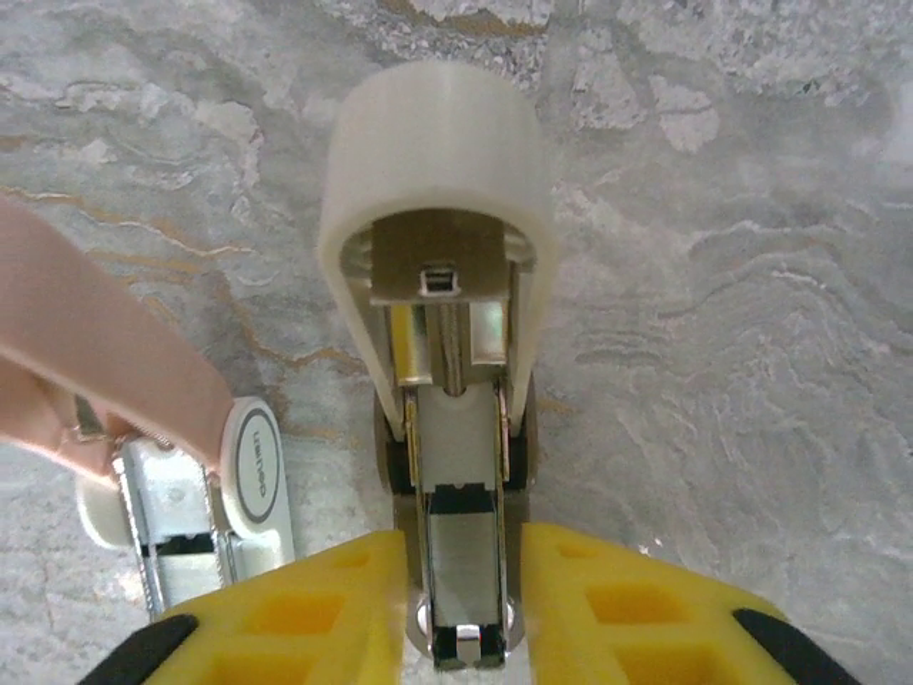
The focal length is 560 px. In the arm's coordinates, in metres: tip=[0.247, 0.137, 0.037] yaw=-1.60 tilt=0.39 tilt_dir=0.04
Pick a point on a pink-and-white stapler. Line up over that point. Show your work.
Pink-and-white stapler: pixel (250, 478)
Spot straight below the gripper: (465, 538)
Error right in the picture ≈ -0.037 m
Error up in the picture ≈ 0.012 m
Picture right, in the arm's axes = (cos(yaw), sin(yaw)) = (cos(-1.60), sin(-1.60)) = (-0.029, -1.000)
Picture up, in the arm's axes = (-sin(yaw), cos(yaw)) = (1.000, -0.029)
Move = error right × picture right + error up × picture up = -0.037 × (-0.029, -1.000) + 0.012 × (1.000, -0.029) = (0.013, 0.037) m
Goal = tip + move = (0.247, 0.137) + (0.013, 0.037) = (0.260, 0.174) m
Length of the move = √(0.013² + 0.037²) = 0.039 m
Lined up before the move (within 0.02 m)? 0.039 ≥ 0.02, so no
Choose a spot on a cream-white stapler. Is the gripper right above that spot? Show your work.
Cream-white stapler: pixel (435, 186)
Spot straight below the gripper: (465, 538)
Error right in the picture ≈ 0.000 m
Error up in the picture ≈ 0.051 m
Picture right, in the arm's axes = (cos(yaw), sin(yaw)) = (cos(-1.60), sin(-1.60)) = (-0.029, -1.000)
Picture up, in the arm's axes = (-sin(yaw), cos(yaw)) = (1.000, -0.029)
Move = error right × picture right + error up × picture up = 0.000 × (-0.029, -1.000) + 0.051 × (1.000, -0.029) = (0.051, -0.001) m
Goal = tip + move = (0.247, 0.137) + (0.051, -0.001) = (0.298, 0.136) m
Length of the move = √(0.051² + (-0.001)²) = 0.051 m
Lined up (within 0.02 m)? 0.051 ≥ 0.02, so no
